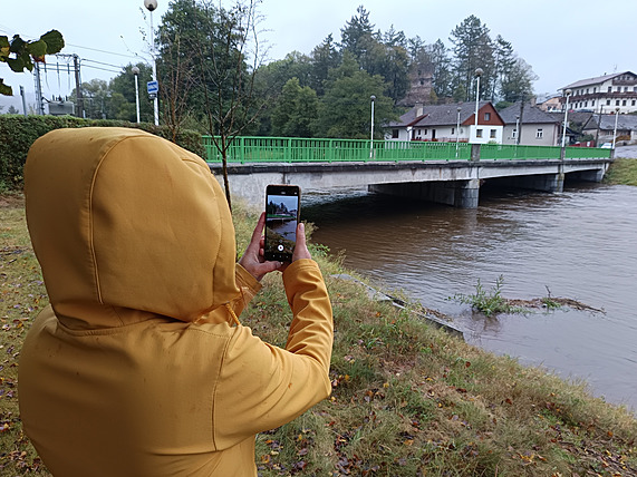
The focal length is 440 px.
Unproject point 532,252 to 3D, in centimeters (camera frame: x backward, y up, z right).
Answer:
(-1498, -47, 722)

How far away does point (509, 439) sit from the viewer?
3549 mm

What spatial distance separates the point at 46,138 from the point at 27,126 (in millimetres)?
14813

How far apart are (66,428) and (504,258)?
48.4ft

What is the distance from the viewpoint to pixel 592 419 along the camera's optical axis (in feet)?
14.2

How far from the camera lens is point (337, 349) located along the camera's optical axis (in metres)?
4.84

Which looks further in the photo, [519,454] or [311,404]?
[519,454]

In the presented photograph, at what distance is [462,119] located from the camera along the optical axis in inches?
2200

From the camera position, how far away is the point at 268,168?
1609cm

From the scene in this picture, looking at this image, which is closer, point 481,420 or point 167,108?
point 481,420

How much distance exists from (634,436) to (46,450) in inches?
195

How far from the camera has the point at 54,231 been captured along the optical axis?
3.08 feet

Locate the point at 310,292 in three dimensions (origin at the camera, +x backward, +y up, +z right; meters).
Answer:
(-1.43, -0.17, -0.03)

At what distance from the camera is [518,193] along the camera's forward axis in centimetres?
3384

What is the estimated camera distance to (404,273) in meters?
12.4

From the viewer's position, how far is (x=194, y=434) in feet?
3.25

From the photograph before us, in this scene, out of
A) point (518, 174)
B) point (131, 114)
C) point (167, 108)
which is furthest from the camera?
point (131, 114)

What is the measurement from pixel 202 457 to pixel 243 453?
0.56 ft

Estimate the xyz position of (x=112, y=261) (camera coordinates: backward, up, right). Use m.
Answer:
(-0.90, -0.05, -0.42)

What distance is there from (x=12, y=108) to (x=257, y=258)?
7505 cm

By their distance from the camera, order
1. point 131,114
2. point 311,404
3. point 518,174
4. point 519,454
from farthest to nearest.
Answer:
point 131,114 → point 518,174 → point 519,454 → point 311,404

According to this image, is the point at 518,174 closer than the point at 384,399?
No

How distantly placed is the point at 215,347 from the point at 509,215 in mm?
24334
